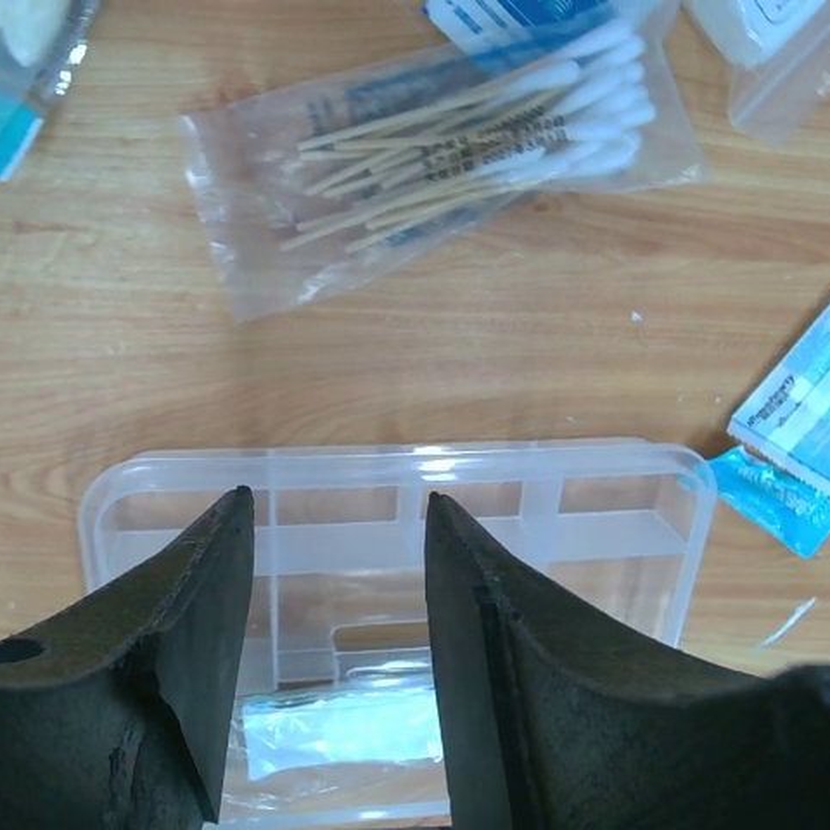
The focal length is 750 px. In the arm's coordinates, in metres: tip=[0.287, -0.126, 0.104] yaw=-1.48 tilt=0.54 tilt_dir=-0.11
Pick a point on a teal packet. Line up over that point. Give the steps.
Teal packet: at (765, 493)
Where the gripper would land: (303, 369)
Error right in the image ≈ 0.169 m
Error up in the image ≈ -0.050 m
Image right, in the arm's axes = (cos(yaw), sin(yaw)) = (cos(-1.48), sin(-1.48)) = (0.091, -0.996)
Image up, in the arm's axes = (-sin(yaw), cos(yaw)) = (0.996, 0.091)
Move = error right × image right + error up × image up = 0.169 × (0.091, -0.996) + (-0.050) × (0.996, 0.091) = (-0.034, -0.173) m
New position = tip + move = (0.287, -0.126) + (-0.034, -0.173) = (0.253, -0.299) m
Distance to move = √((-0.034)² + (-0.173)²) = 0.176 m
Lined up to begin with (within 0.02 m)? 0.176 ≥ 0.02, so no
